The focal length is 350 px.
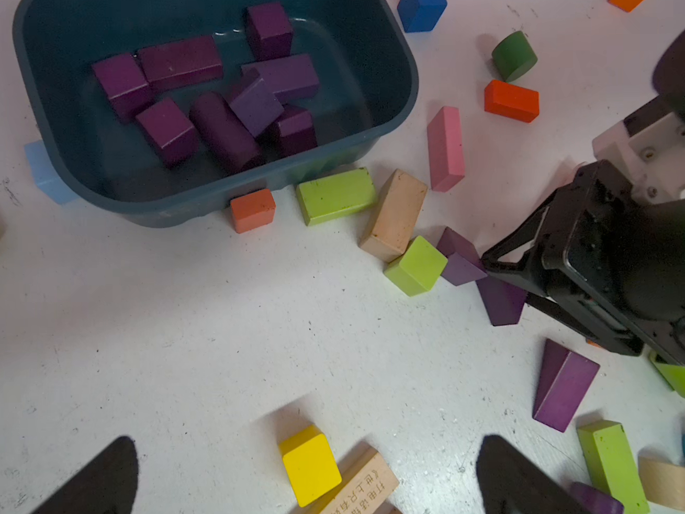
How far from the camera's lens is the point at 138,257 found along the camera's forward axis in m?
0.235

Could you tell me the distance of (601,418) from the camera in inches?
12.22

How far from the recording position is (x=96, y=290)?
0.730ft

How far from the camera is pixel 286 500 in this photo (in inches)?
8.97

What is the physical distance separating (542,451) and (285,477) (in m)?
0.200

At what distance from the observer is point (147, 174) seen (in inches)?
9.74

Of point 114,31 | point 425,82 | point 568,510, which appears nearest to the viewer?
point 568,510

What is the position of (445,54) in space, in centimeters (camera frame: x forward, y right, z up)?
(35.7, 9.7, 18.5)

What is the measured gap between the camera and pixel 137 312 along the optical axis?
0.744 ft

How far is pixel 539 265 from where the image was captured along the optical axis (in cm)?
22.3

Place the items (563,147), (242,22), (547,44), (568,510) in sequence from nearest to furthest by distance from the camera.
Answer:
(568,510)
(242,22)
(563,147)
(547,44)

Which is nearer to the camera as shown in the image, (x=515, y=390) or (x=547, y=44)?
(x=515, y=390)

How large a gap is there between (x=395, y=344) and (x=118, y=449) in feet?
0.708

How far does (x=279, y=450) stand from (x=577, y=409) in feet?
0.767

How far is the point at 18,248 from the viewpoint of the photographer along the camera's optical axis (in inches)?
8.43

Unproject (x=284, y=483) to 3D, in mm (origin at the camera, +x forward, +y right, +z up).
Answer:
(230, -40, -141)

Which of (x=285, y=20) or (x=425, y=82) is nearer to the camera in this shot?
(x=285, y=20)

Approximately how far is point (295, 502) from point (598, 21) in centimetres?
54.9

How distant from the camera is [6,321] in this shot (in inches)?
7.99

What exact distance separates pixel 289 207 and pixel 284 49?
125mm

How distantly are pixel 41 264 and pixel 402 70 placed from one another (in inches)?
11.15

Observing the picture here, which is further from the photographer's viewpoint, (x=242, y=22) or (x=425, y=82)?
(x=425, y=82)

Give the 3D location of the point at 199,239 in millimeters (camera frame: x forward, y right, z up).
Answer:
(250, -107, 12)
